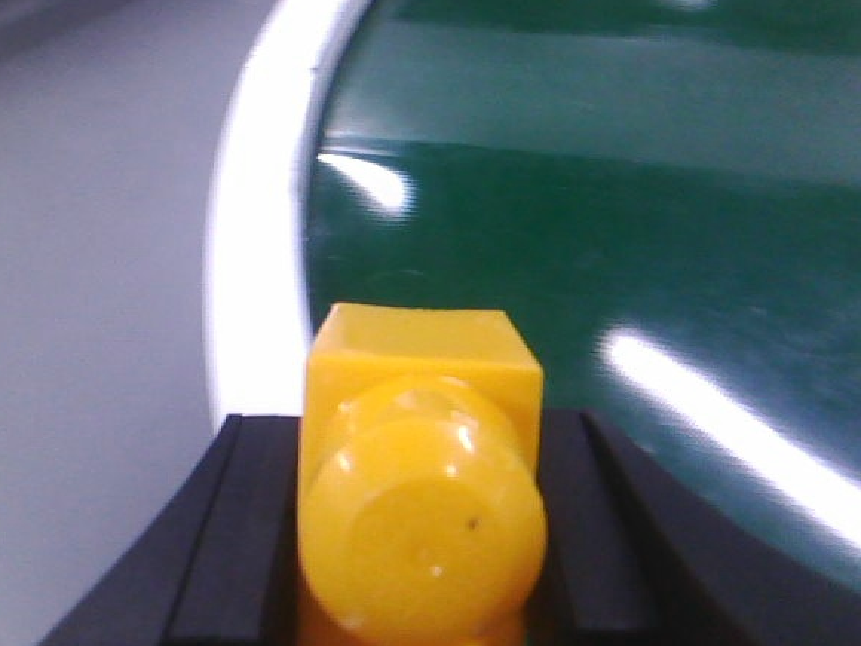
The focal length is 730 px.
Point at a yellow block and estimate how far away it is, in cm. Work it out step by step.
Position in the image: (422, 524)
Edges: (300, 477), (533, 477)
Apparent size = 533 - 300 = 233 px
True size ≈ 2.7 cm
Depth = focal length × true size / apparent size = 730 × 2.7 / 233 = 8.5 cm
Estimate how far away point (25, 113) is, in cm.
153.5
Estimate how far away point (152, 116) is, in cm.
157.1
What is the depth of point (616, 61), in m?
0.66
